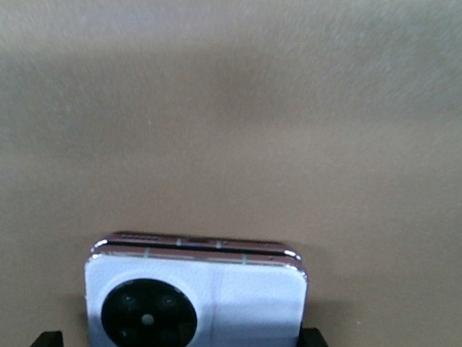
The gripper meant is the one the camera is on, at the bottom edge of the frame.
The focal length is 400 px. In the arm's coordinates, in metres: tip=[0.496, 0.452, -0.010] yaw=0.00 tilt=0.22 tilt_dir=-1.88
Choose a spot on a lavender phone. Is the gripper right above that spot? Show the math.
Lavender phone: pixel (196, 345)
Where the gripper would land: (181, 336)
Offset right in the picture ~ 0.009 m
Offset up in the picture ~ 0.017 m (as if seen from straight overhead; perspective puts the point's pixel below the landing spot)
Picture right, in the arm's axes = (cos(yaw), sin(yaw)) = (cos(0.00), sin(0.00)) = (1.000, 0.000)
Picture up, in the arm's axes = (-sin(yaw), cos(yaw)) = (0.000, 1.000)
Move = offset right * picture right + offset up * picture up = 0.009 * (1.000, 0.000) + 0.017 * (0.000, 1.000) = (0.009, 0.017) m
Target = tip + move = (0.496, 0.452) + (0.009, 0.017) = (0.505, 0.469) m
Length of the move = sqrt(0.009**2 + 0.017**2) = 0.019 m
Lined up (within 0.02 m)? 0.019 < 0.02, so yes
